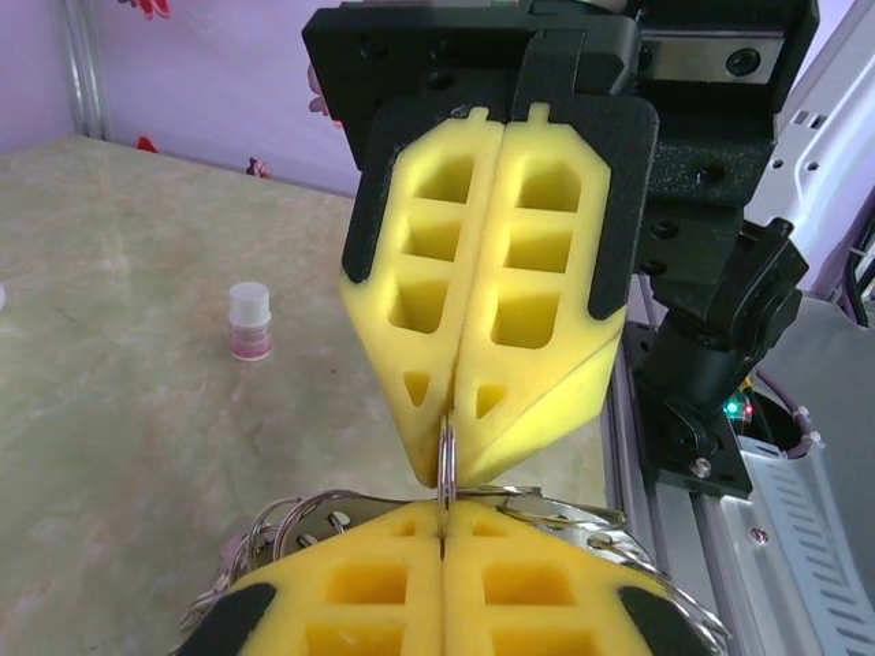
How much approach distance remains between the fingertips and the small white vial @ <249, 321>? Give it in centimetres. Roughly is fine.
Around 25 centimetres
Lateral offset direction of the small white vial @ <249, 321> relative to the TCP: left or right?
Left
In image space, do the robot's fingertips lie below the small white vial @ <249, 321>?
Yes
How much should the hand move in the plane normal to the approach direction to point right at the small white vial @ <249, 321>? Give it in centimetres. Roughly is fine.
13 centimetres left; 10 centimetres down
